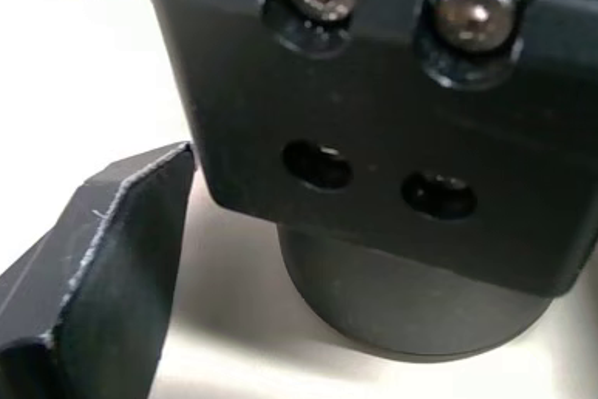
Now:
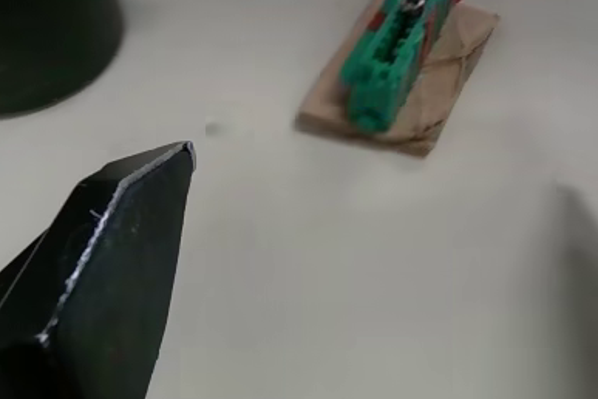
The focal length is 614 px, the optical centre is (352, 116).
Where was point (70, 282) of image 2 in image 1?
on the gripper
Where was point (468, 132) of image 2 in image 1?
out of view
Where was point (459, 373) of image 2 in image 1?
out of view
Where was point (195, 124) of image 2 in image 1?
out of view
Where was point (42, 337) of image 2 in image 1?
on the gripper
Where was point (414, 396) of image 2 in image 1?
out of view
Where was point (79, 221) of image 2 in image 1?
on the gripper
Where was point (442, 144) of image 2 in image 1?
out of view
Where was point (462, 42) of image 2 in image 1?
out of view
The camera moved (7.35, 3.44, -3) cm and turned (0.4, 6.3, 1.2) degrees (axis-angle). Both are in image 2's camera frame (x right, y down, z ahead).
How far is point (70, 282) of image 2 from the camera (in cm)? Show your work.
Same point in image 1: it moves with the camera, so can't triangulate
Estimated depth ~ 6.0 cm
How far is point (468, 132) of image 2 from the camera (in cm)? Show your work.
Same point in image 1: out of view, so can't triangulate
Estimated depth ~ 12.5 cm
